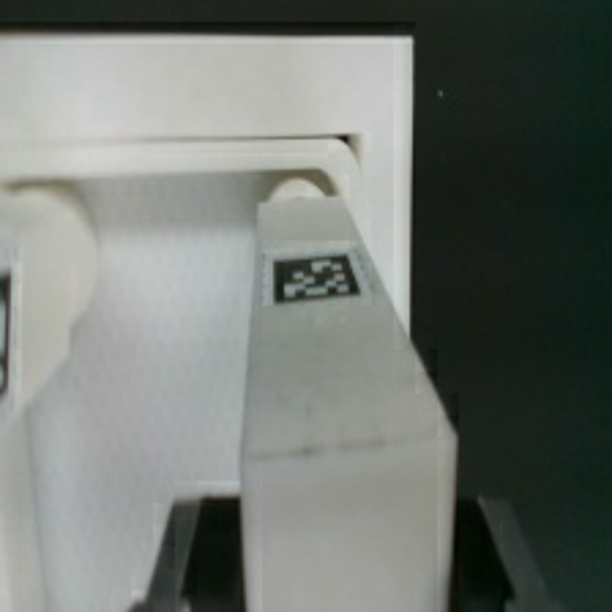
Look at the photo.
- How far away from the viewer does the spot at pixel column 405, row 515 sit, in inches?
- The depth is 2.8 inches.
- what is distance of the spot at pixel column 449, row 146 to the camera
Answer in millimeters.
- I'd estimate 206 millimeters.
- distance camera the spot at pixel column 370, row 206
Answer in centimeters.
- That's 17.5 centimeters.
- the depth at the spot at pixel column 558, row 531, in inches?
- About 9.3 inches.
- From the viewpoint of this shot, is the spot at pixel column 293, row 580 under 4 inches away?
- Yes.
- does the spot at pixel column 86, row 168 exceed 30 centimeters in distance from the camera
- No.
